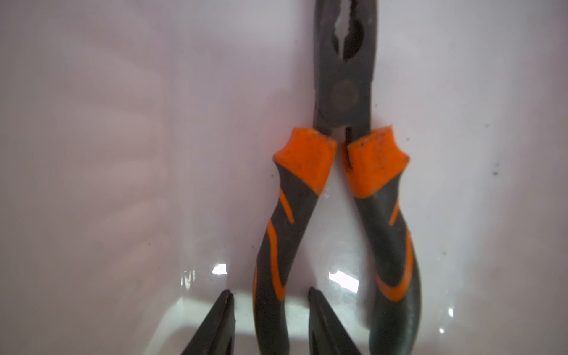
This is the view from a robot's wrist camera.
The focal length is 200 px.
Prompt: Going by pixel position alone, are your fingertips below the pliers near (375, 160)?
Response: Yes

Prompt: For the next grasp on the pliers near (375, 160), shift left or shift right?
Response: Right

